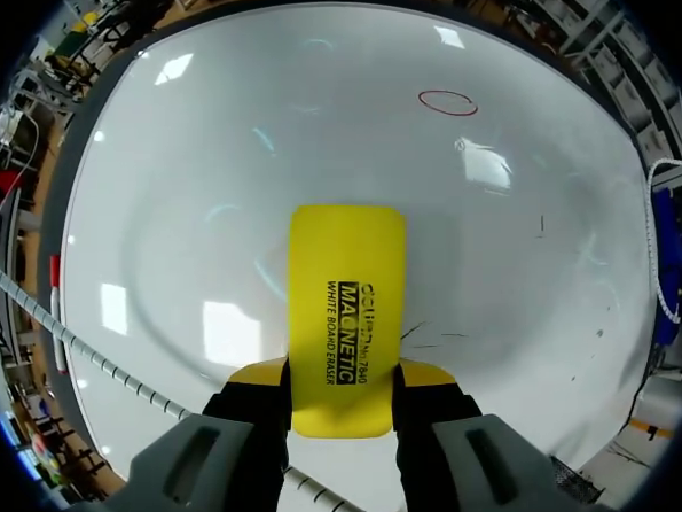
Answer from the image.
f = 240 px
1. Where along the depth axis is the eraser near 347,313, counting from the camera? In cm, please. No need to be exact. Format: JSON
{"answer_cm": 9}
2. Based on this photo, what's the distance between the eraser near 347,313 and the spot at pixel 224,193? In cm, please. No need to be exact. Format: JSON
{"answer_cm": 10}
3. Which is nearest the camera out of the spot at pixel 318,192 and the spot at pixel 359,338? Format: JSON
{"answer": "spot at pixel 359,338"}
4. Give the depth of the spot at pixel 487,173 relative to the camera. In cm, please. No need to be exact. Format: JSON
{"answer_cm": 13}
